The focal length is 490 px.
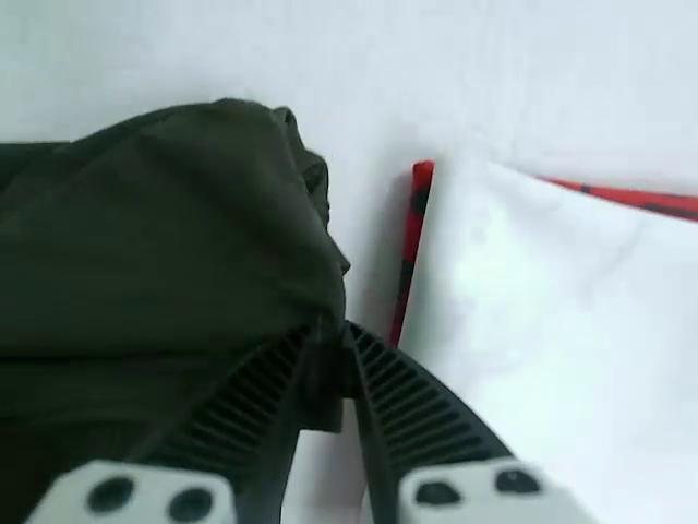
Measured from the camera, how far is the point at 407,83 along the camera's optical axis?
0.18 metres

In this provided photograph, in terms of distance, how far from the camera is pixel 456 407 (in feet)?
0.32

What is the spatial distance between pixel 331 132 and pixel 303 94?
0.66 inches

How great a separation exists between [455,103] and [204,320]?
116 mm

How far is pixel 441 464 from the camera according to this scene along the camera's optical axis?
0.273ft

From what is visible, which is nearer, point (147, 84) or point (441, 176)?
point (441, 176)

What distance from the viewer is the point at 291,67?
17.6cm

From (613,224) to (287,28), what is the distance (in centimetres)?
12.9

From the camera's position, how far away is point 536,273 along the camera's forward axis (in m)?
0.15

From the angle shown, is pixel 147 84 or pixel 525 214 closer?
pixel 525 214

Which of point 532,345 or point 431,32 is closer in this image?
point 532,345

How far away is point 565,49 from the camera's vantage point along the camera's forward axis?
0.18 m

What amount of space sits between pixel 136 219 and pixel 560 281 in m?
0.14

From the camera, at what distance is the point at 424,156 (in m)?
0.18

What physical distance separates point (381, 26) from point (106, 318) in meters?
0.14

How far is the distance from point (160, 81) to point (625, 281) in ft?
0.56

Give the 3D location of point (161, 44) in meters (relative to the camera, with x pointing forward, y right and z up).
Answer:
(0.174, -0.070, 0.077)

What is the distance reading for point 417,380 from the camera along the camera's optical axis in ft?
0.35

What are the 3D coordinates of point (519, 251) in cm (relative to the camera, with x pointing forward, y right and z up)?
(14.7, 4.8, 0.3)

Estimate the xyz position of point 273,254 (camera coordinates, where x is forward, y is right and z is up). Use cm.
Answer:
(15.5, -2.7, 0.2)

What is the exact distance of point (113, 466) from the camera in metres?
0.07
